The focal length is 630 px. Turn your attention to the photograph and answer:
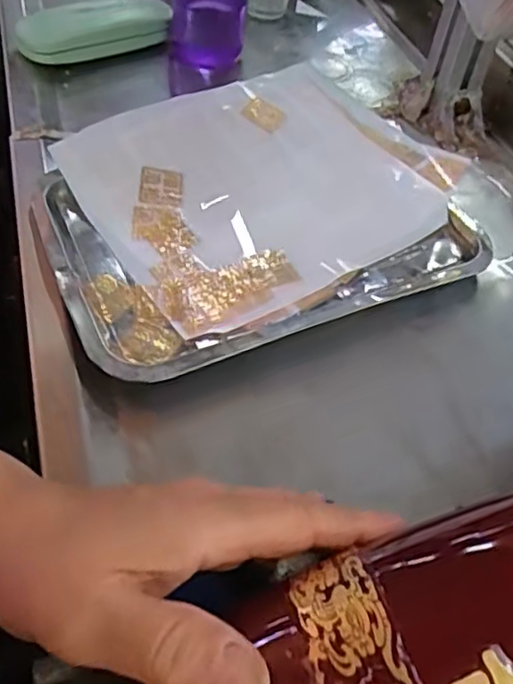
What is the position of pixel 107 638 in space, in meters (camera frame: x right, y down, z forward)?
(-0.043, 0.084, 0.192)

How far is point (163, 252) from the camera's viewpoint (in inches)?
17.62

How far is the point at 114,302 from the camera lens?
41.0cm

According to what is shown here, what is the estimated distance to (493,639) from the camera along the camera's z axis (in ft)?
0.616

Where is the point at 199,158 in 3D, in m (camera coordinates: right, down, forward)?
(-0.046, -0.148, 0.494)

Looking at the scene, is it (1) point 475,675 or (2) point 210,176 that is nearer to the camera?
(1) point 475,675

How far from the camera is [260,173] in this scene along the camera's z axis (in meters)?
0.507

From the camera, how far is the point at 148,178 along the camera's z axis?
1.567 ft

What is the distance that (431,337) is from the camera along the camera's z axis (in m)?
0.436

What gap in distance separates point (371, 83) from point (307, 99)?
106 millimetres

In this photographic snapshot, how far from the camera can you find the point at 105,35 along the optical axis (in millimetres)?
564

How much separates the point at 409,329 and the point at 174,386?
6.57 inches

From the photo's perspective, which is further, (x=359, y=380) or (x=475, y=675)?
(x=359, y=380)

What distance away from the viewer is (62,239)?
1.431ft

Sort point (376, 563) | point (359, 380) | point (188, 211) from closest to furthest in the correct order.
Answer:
1. point (376, 563)
2. point (359, 380)
3. point (188, 211)

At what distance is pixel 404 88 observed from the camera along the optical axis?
609 mm

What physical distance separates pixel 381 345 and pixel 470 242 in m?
0.116

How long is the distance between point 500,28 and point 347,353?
0.790 ft

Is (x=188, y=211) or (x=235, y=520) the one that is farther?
(x=188, y=211)

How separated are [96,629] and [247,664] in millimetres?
45

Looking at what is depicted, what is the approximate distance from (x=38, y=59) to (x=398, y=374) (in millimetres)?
431

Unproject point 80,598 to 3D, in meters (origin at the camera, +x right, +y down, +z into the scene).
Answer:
(-0.052, 0.075, 0.196)

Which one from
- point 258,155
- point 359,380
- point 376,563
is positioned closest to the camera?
point 376,563
